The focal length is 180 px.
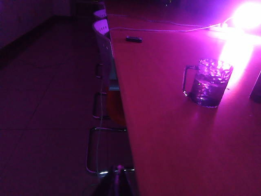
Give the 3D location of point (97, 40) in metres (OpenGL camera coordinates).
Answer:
(-0.147, 0.231, -0.742)

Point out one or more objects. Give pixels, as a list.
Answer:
- cable (155, 30)

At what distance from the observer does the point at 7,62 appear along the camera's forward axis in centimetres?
227.7

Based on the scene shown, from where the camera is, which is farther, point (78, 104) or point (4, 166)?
point (78, 104)

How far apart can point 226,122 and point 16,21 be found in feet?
10.730

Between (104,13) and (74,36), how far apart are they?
238.6cm

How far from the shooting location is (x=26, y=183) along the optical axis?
0.975m

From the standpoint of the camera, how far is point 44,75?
2085mm

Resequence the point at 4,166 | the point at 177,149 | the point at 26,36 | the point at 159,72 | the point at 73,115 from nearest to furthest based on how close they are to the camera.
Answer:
the point at 177,149, the point at 159,72, the point at 4,166, the point at 73,115, the point at 26,36

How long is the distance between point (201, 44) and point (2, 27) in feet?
8.465

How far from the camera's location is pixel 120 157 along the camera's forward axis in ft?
3.908

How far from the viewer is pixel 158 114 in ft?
1.266

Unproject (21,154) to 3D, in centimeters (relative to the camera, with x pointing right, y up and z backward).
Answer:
(-68.5, -33.8, -113.1)

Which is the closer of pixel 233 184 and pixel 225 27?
pixel 233 184

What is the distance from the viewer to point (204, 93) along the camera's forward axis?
0.417m

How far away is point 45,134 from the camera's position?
129.8 centimetres

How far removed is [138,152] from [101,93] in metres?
1.587

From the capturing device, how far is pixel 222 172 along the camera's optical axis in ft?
0.888
